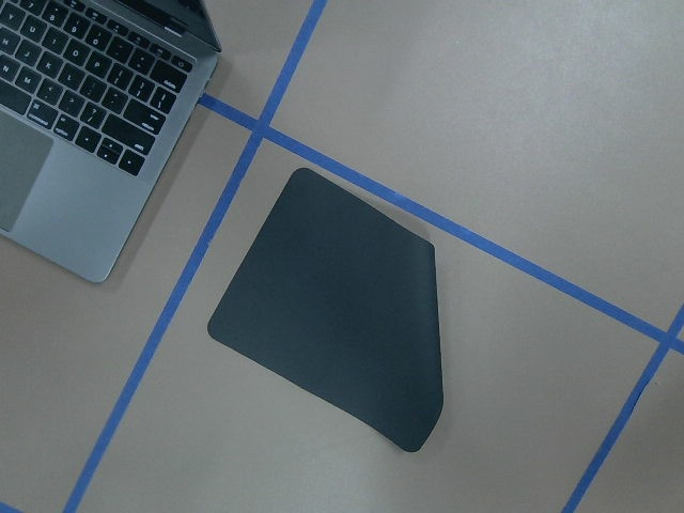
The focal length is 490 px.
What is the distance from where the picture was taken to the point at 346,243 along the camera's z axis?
0.41 metres

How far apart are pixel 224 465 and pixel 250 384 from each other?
0.08 meters

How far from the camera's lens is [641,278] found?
42.0cm

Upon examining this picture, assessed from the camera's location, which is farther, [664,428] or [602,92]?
[664,428]

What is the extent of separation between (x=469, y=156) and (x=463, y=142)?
0.01 meters

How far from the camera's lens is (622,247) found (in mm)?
417

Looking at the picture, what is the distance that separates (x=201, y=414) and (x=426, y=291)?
0.22 metres

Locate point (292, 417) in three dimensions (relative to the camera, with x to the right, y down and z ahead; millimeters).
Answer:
(-43, 141, 427)

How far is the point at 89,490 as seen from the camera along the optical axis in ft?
1.41

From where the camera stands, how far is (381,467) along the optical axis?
0.43m

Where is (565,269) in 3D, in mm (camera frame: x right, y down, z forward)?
(190, 13, 418)

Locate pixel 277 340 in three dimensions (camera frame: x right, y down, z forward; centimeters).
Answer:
(-5.5, 7.3, 41.9)

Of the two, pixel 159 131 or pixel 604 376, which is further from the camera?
pixel 604 376

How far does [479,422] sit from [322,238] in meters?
0.21

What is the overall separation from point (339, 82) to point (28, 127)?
252mm

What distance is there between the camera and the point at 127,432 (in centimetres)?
42.6

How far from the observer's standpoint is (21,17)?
0.39 m

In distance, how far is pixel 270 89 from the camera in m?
0.40

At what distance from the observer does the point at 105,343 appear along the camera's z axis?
41.8 cm

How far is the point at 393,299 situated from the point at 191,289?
17.1 centimetres
